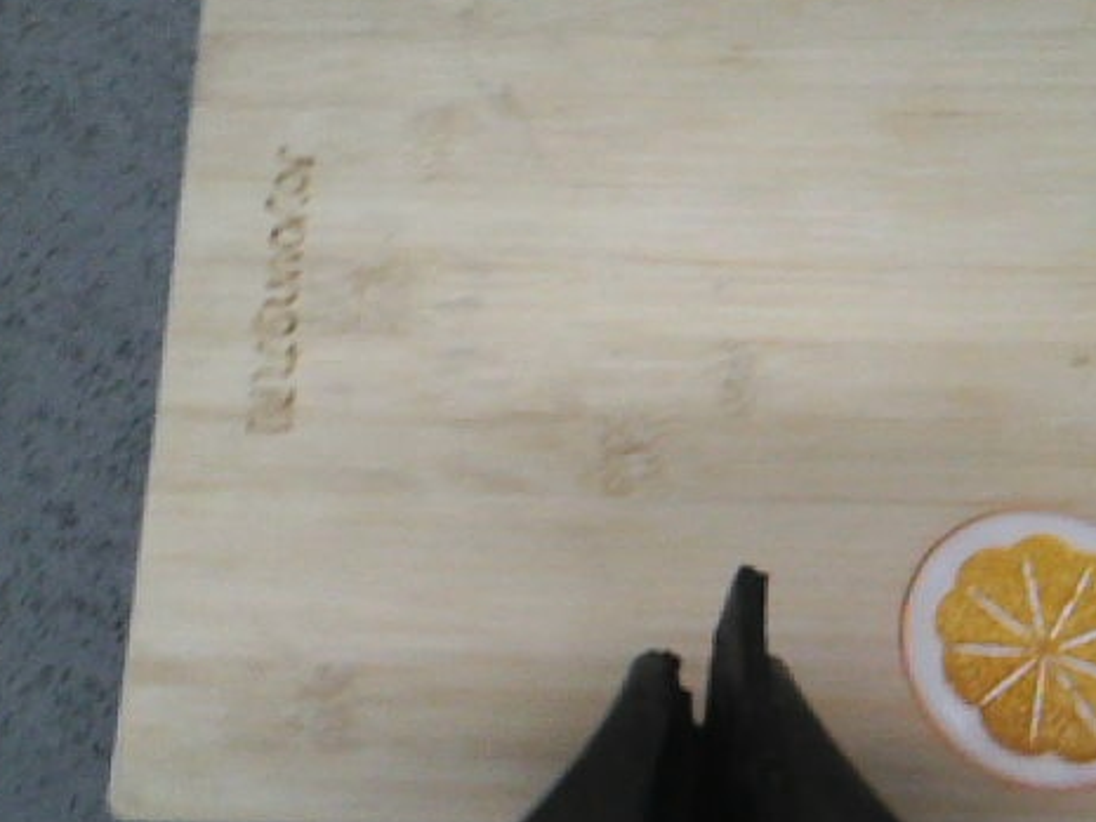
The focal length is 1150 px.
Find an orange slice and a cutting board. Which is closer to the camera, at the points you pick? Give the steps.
Orange slice: pixel (1045, 648), depth ≈ 24.0 cm
Cutting board: pixel (602, 288), depth ≈ 26.5 cm
Depths: 24.0 < 26.5
Answer: orange slice
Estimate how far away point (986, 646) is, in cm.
24.0
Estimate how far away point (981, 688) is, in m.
0.239
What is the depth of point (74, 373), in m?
0.281
